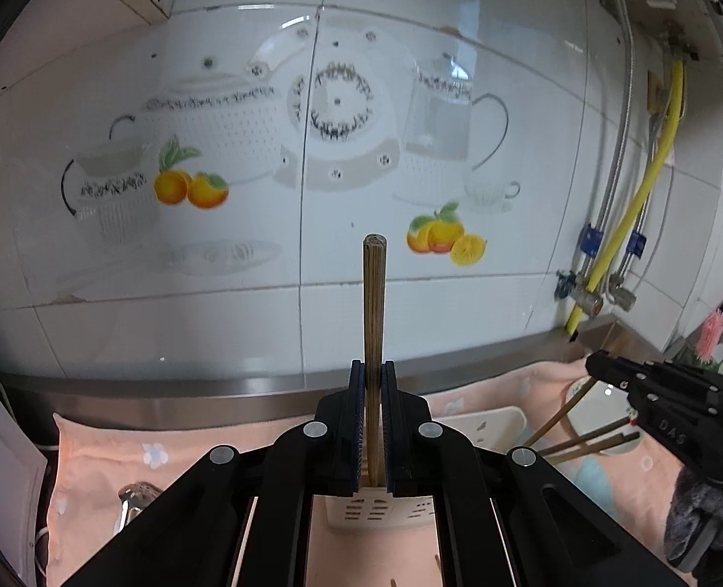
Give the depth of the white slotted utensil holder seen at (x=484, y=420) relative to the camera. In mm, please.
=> Looks like 261 mm.
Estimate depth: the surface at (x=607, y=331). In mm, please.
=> Around 493 mm.
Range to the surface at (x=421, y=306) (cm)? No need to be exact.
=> 33 cm or so.
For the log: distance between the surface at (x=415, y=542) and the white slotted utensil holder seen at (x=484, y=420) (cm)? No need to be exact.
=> I'd say 17 cm.
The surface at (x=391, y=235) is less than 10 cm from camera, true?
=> no
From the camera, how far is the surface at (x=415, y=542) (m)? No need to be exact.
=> It's 0.25 m away.
